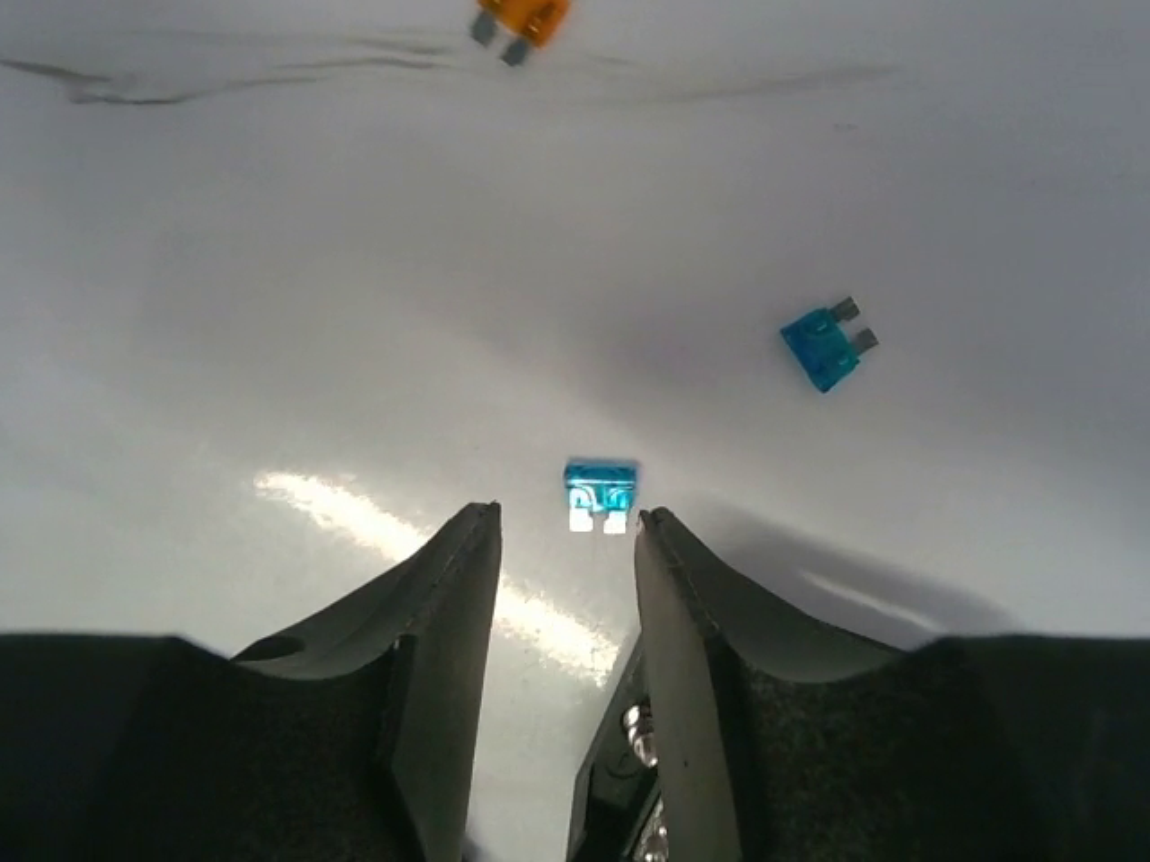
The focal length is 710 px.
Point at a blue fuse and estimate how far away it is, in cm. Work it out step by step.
Position in the image: (601, 485)
Edges: (568, 497), (635, 497)
Size in the image = 635 − 568 = 67 px
True size ≈ 1.8 cm
Depth = focal length × true size ÷ size in the image = 710 × 1.8 ÷ 67 = 19.1 cm
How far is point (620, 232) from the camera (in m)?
0.173
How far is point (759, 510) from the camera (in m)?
0.190
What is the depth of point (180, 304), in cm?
18.7
